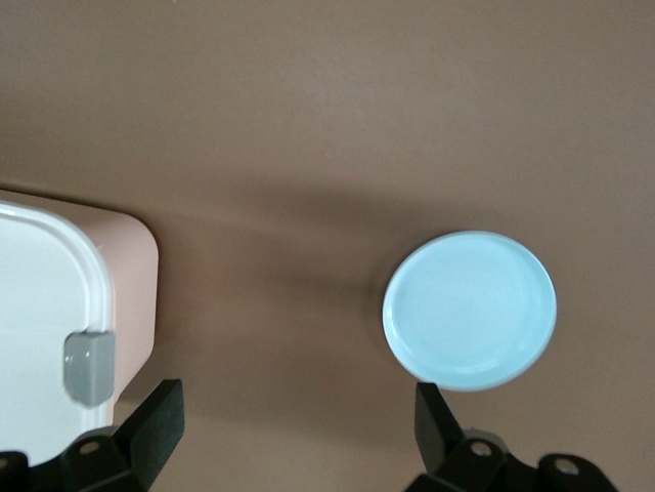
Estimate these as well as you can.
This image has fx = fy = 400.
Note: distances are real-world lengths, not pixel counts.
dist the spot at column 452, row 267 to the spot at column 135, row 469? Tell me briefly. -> Approximately 376 millimetres.
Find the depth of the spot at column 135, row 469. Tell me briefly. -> Its depth is about 114 millimetres.
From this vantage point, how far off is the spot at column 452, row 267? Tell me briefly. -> 435 millimetres, roughly.
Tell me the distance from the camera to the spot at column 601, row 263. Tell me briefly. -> Estimated at 426 millimetres.
